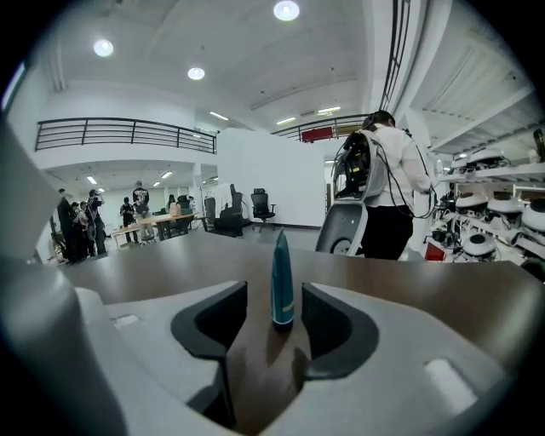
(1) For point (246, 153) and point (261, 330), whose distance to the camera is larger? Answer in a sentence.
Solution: The more distant is point (246, 153).
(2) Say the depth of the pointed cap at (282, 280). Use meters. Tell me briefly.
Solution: 0.10 m from the camera.
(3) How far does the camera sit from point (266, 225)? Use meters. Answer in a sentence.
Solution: Point (266, 225) sits about 3.91 m away.
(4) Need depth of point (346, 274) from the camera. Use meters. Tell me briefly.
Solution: Approximately 0.20 m.
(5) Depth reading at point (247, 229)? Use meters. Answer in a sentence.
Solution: That's 3.62 m.
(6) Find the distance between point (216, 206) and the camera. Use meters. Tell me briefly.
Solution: Maybe 1.92 m.
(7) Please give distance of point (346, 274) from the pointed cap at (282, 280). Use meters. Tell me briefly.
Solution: About 0.16 m.
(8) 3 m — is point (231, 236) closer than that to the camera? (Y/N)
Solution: Y
